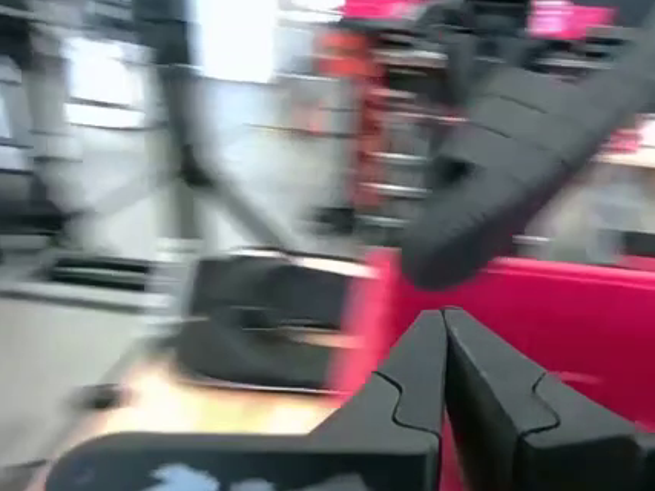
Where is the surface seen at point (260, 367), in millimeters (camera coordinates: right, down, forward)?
(-82, 153, 635)

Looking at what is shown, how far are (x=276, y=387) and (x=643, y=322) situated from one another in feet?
1.443

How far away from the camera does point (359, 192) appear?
2.716 metres

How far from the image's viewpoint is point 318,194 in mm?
3317

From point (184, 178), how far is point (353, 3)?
197.8 cm

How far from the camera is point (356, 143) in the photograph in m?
2.626

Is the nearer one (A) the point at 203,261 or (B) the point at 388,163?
(A) the point at 203,261

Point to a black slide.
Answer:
(543,128)

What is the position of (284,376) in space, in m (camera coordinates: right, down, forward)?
(-0.051, 0.163, 0.628)

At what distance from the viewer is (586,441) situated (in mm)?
41

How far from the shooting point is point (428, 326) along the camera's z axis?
0.092m

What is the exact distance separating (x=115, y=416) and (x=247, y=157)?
3534 mm

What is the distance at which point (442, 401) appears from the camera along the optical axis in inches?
2.55

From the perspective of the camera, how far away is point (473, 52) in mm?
345

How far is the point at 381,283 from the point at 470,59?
0.224 metres

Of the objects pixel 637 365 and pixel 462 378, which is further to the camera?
pixel 637 365

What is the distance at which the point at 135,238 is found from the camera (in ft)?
9.152
